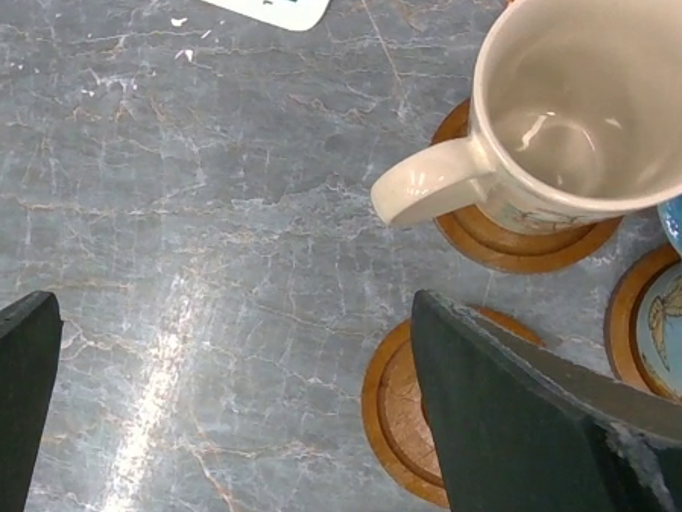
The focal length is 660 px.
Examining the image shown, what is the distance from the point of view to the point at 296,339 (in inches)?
15.50

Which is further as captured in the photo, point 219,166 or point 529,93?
point 219,166

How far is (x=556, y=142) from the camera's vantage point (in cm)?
38.1

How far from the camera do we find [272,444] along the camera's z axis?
0.389 meters

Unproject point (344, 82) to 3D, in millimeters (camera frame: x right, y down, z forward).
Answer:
(1, -107, 407)

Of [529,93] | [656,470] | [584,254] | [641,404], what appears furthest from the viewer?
[584,254]

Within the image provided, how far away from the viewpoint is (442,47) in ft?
1.329

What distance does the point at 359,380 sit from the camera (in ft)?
1.275

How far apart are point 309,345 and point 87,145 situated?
7.78 inches

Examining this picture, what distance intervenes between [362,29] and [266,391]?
0.754 feet

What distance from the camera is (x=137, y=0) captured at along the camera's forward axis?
425 millimetres

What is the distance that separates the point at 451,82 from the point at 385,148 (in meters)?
0.055

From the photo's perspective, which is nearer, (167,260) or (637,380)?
(637,380)

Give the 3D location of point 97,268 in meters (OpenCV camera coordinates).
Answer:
(-0.157, 0.008, 0.408)

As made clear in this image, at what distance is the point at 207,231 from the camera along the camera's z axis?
15.93 inches

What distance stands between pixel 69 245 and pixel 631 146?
32.8 cm

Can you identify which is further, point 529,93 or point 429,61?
point 429,61

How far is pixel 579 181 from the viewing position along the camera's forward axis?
37.8 cm

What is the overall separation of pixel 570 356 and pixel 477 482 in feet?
0.932

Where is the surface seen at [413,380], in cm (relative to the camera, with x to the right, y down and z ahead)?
(3.9, 6.9, 37.9)

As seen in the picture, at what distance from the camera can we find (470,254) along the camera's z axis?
0.383m

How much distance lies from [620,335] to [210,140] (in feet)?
0.849

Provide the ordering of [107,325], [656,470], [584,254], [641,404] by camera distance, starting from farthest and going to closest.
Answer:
[107,325], [584,254], [641,404], [656,470]
